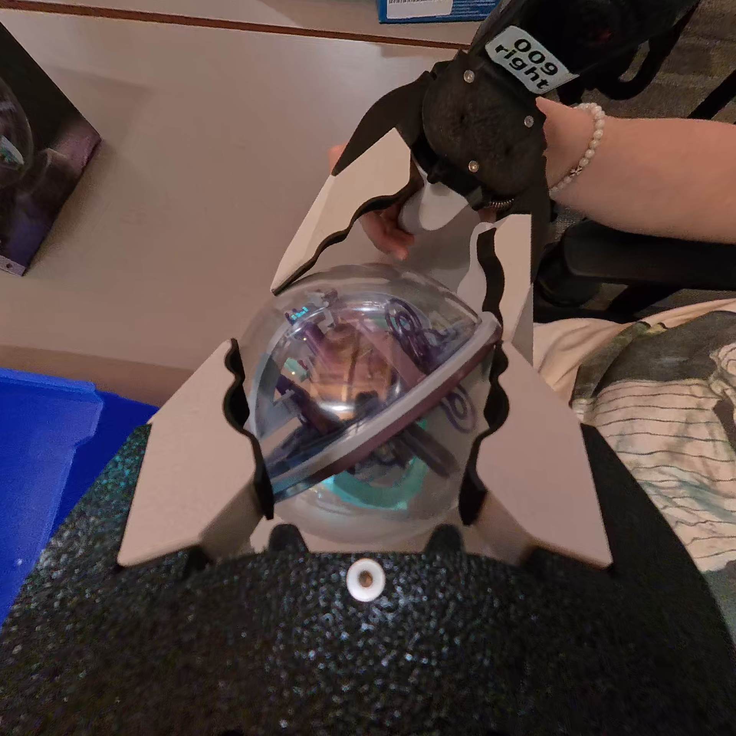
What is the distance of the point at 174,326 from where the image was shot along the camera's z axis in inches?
11.32

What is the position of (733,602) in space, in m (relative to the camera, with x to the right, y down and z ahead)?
(0.247, 0.159, 0.208)

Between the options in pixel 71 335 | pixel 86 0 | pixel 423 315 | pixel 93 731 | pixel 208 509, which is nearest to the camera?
pixel 93 731

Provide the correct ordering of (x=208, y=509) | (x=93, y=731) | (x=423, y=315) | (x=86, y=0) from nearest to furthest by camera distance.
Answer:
(x=93, y=731), (x=208, y=509), (x=423, y=315), (x=86, y=0)

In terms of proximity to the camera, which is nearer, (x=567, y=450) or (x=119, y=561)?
(x=119, y=561)

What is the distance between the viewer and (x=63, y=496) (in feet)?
0.535

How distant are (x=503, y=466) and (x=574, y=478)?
1.5 centimetres

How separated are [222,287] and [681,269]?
1.599 feet

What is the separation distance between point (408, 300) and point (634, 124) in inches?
11.72

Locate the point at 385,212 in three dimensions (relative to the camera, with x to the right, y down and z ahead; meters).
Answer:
(0.012, -0.111, 0.221)

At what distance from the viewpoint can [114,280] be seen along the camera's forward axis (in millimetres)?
297

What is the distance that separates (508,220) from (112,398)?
0.849ft

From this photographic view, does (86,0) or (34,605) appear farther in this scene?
(86,0)

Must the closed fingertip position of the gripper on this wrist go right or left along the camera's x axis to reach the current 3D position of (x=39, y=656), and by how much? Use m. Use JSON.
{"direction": "left", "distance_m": 0.048}

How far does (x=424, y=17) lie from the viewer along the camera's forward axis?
0.368 metres

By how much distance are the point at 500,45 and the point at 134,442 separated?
8.53 inches

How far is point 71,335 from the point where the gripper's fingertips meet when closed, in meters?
0.304

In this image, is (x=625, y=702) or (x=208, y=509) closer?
(x=625, y=702)

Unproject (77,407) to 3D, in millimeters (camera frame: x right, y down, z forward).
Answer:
(-254, 35, 270)

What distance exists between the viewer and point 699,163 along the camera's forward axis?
0.262 meters

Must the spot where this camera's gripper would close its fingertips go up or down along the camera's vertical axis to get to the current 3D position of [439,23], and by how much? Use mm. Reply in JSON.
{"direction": "up", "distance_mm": 402}

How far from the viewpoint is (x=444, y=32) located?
369 millimetres

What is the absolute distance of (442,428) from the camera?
127 millimetres

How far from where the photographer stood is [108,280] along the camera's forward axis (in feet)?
0.973

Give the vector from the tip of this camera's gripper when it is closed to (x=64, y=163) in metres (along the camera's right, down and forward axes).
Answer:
(-0.296, -0.186, 0.149)

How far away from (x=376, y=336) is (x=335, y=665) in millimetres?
102

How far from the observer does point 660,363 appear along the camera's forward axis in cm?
26.9
